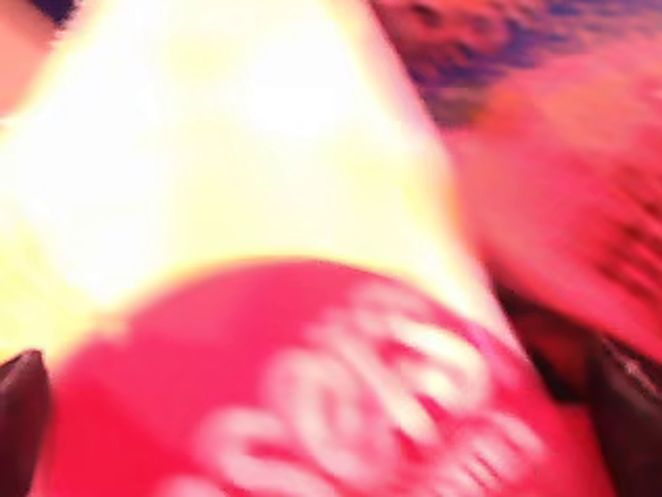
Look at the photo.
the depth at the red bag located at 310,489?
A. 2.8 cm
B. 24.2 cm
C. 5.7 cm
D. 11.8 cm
D

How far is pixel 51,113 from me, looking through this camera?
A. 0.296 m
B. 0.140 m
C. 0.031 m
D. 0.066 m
B

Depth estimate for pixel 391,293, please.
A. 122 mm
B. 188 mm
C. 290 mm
A

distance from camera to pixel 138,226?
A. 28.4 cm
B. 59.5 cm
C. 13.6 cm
C

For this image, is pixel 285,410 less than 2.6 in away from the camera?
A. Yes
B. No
B

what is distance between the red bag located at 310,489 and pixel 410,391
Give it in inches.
0.7 in

